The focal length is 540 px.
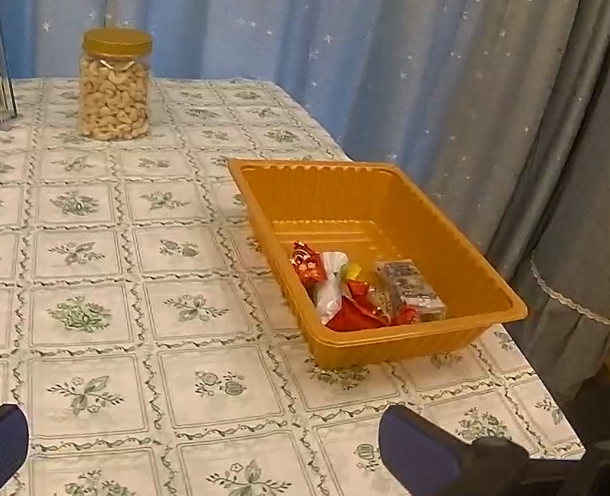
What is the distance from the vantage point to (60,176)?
22.81 inches

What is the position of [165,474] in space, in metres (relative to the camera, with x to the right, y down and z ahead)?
(-0.087, 0.148, 0.321)

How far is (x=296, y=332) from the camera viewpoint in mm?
466

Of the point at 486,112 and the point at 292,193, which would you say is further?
the point at 486,112

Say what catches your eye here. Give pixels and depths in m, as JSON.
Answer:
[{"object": "desk", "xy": [75, 270], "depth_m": 0.462}]

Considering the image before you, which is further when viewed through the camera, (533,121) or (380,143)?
(533,121)

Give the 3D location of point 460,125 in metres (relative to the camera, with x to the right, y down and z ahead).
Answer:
(0.434, -0.332, 1.415)

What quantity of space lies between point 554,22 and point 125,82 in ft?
3.631

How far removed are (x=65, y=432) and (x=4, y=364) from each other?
0.266ft

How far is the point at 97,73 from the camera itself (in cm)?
63.8

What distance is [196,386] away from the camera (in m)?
0.389

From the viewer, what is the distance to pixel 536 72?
1.282 m

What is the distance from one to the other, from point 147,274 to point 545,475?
437 millimetres

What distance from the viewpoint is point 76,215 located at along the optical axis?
53.0cm

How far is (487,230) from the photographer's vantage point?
1.537 m

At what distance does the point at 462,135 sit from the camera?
1.431 meters

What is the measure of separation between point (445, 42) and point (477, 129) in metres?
0.301

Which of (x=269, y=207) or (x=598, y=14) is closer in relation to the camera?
(x=269, y=207)
